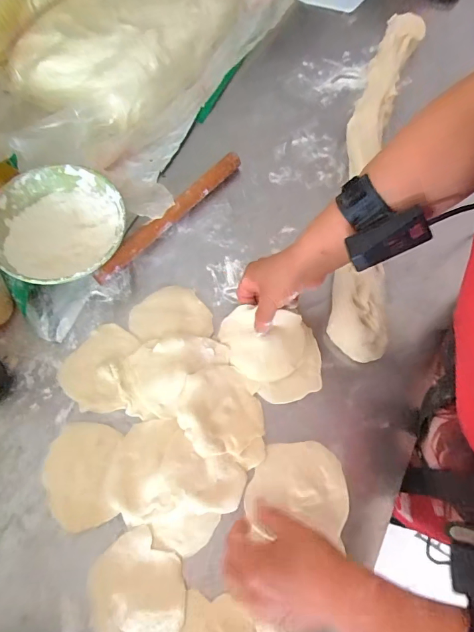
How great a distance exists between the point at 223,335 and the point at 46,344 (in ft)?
0.752

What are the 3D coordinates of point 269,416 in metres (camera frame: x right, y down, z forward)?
(0.040, 0.122, 0.475)

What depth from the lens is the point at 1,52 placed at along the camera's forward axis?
1.971 feet

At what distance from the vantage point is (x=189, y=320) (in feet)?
1.694

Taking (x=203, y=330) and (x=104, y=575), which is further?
(x=203, y=330)

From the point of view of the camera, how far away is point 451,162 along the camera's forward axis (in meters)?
0.320

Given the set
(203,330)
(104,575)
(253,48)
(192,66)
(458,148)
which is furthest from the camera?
(253,48)

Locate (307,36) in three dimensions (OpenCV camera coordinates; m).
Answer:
(0.133, -0.525, 0.737)

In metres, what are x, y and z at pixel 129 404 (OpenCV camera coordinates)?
(-0.129, 0.107, 0.472)

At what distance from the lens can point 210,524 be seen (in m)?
0.427

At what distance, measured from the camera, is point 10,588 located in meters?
0.404

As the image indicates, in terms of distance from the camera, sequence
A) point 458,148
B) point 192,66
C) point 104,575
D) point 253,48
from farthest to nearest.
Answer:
point 253,48 > point 192,66 > point 104,575 > point 458,148

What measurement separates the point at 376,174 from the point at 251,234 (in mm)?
245

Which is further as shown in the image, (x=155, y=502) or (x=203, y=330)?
(x=203, y=330)

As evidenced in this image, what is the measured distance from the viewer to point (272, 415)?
47.5 cm

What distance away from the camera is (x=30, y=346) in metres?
0.503

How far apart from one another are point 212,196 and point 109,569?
1.617ft

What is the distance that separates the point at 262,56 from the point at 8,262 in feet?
1.868

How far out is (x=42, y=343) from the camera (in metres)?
0.505

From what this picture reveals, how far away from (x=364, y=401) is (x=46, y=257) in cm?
44.7

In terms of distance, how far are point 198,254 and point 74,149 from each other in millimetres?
240

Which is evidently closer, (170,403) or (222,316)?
(170,403)

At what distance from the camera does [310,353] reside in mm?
488
